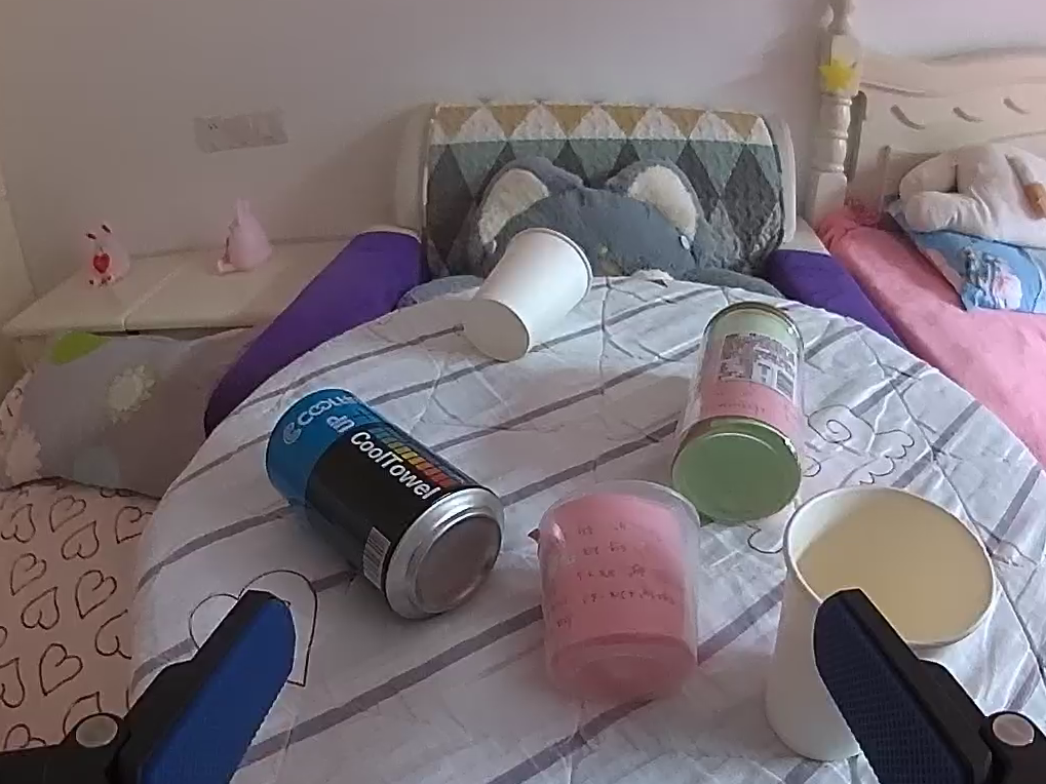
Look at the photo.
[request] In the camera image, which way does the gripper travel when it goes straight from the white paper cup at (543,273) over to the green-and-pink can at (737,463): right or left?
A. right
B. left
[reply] A. right
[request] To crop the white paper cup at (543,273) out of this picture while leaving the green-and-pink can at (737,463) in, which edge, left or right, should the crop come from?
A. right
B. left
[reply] B. left
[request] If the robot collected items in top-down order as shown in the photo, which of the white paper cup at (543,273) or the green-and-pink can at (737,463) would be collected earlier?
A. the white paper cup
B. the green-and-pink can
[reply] A. the white paper cup
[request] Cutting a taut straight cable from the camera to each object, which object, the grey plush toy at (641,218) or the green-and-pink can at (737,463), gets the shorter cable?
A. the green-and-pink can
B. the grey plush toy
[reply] A. the green-and-pink can
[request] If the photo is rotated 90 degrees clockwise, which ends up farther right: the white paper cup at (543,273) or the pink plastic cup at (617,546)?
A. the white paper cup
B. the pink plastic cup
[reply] A. the white paper cup
